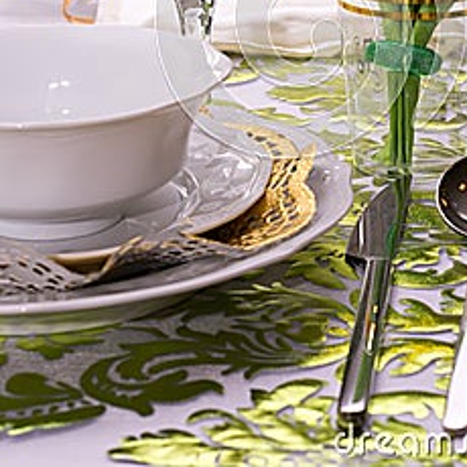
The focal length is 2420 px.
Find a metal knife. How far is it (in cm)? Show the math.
Location: (372, 293)
Endpoints: (352, 423), (392, 181)
Size in the image = √((392 - 352)² + (423 - 181)²) = 245 px
Physical size ≈ 9.6 cm
Distance from the camera = focal length · physical size / size in the image = 2420 · 9.6 / 245 = 94.8 cm
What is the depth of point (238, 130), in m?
1.042
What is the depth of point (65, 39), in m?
1.017
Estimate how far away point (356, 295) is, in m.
0.930
